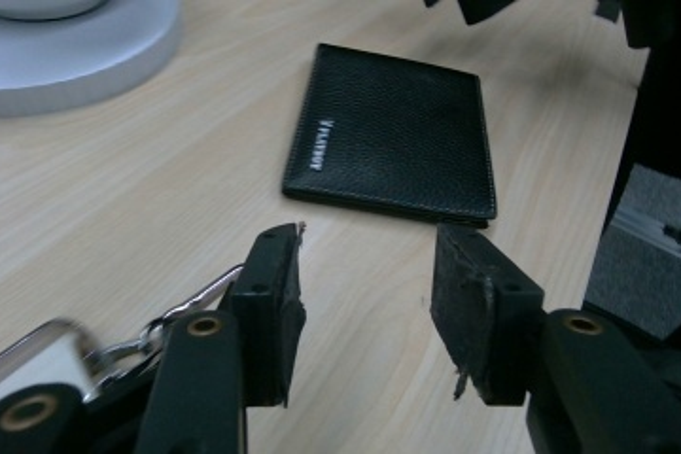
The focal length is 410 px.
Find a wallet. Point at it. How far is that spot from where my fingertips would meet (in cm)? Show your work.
Where the fingertips would meet: pixel (369, 254), depth ≈ 11.4 cm
Wallet: pixel (388, 156), depth ≈ 20.0 cm
Forward = object depth - fingertip depth = 20.0 - 11.4 = 8.6 cm
Right of the fingertips ≈ 1.7 cm
Down from the fingertips ≈ -4.2 cm
Total distance = √(forward² + right² + down²) = √(8.6² + 1.7² + (-4.2)²) = 9.7 cm
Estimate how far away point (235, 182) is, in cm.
19.2
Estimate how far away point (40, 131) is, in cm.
19.2
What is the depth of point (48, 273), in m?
0.151
